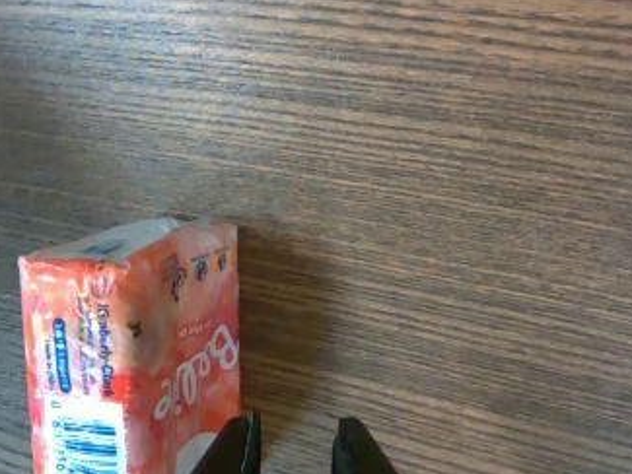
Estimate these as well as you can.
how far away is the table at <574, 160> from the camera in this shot 13.6 cm
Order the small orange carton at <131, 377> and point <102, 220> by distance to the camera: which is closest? The small orange carton at <131, 377>
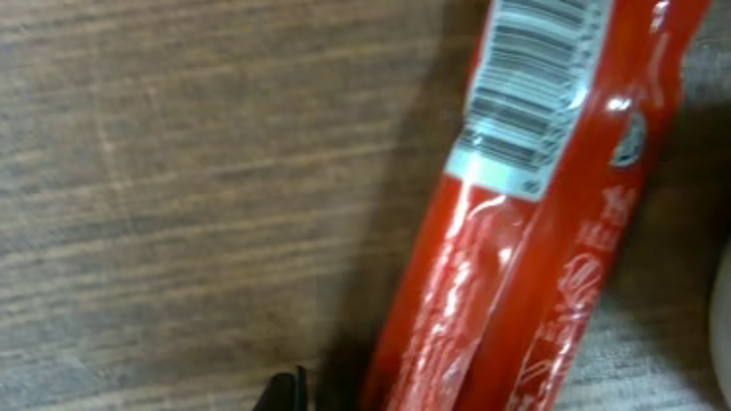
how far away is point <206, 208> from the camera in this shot 9.4 cm
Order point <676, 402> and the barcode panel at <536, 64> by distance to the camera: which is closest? The barcode panel at <536, 64>
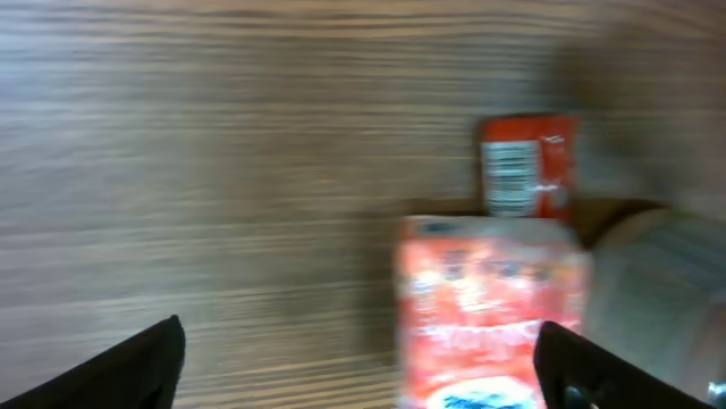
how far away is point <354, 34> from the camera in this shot 11.1 cm
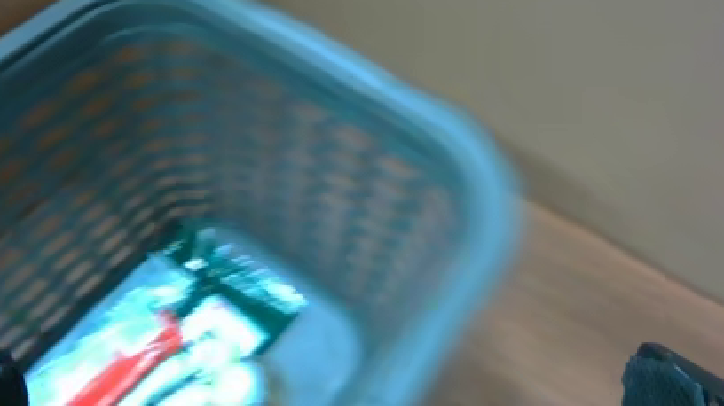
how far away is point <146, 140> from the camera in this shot 41.6 cm
